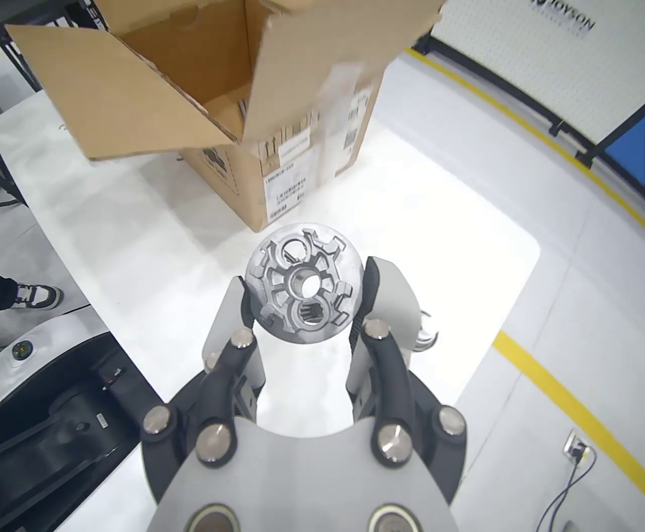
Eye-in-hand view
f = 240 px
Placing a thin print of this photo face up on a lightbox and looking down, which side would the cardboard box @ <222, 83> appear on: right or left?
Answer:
Left
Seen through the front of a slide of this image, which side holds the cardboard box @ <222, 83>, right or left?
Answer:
Left
